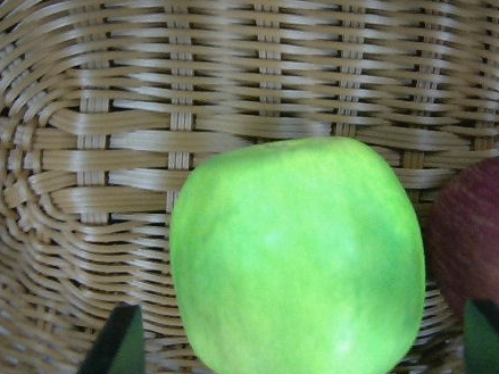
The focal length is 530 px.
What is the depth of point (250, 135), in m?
0.208
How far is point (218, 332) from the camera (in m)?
0.154
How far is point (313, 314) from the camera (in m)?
0.146
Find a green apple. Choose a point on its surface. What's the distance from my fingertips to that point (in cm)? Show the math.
Where the fingertips would meet: pixel (300, 314), depth ≈ 16.0 cm
Green apple: pixel (298, 268), depth ≈ 14.7 cm
Forward = object depth - fingertip depth = 14.7 - 16.0 = -1.3 cm
Right of the fingertips ≈ -0.2 cm
Down from the fingertips ≈ -1.7 cm
Distance = √(forward² + right² + down²) = √((-1.3)² + (-0.2)² + (-1.7)²) = 2.1 cm
